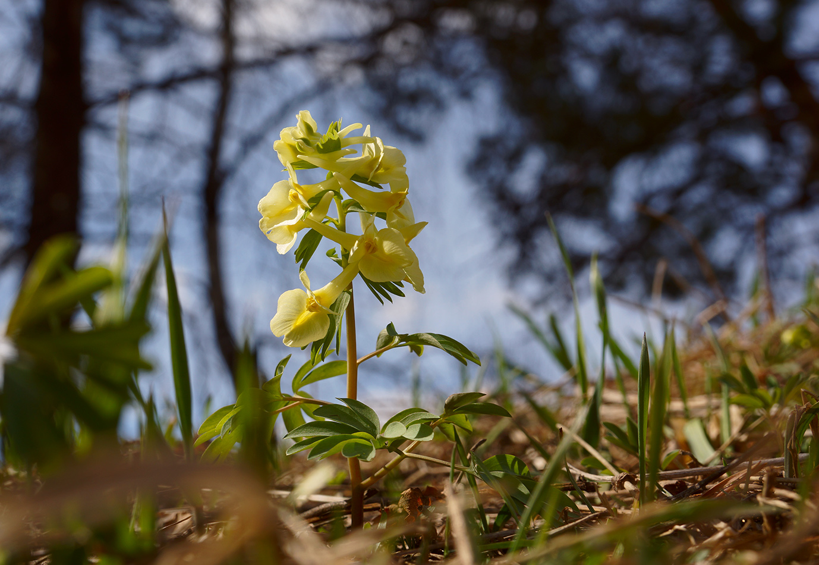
The width of the flower cluster at column 314, row 216 is 0.039 m.
The width of the yellow flower at column 378, row 251 is 0.012 m.
Tip to tip, the yellow flower at column 378, row 251 measures about 0.028 m.
The length of the yellow petal at column 371, row 196 is about 0.020 m.
The estimated distance from the yellow flower at column 378, row 251 to the flower cluster at column 314, row 216 is 0.018 m.
